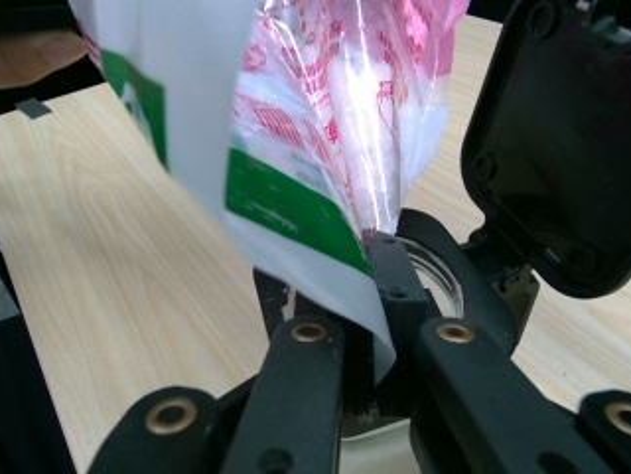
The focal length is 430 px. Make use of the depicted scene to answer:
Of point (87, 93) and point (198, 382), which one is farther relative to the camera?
point (87, 93)

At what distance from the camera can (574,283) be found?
0.395ft

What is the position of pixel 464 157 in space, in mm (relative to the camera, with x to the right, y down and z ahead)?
(56, -30, 159)

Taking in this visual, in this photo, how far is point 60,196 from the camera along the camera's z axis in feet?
1.088

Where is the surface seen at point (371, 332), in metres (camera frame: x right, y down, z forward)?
(0.010, 0.018, 0.079)

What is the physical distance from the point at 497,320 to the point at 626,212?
4.1 cm

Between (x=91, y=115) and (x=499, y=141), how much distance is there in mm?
414

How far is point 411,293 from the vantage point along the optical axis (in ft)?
0.268

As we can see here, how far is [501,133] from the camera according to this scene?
0.466 ft

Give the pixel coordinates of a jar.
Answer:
(440,283)

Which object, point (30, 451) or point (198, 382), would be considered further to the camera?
point (30, 451)

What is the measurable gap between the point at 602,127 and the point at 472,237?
0.190 ft

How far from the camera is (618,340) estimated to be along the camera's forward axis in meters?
0.212

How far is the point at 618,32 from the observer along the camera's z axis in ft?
0.325

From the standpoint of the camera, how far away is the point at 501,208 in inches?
5.78

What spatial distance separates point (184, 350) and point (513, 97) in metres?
0.190

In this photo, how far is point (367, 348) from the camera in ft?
0.262

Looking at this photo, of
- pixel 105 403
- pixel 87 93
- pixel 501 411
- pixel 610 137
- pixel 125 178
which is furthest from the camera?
pixel 87 93
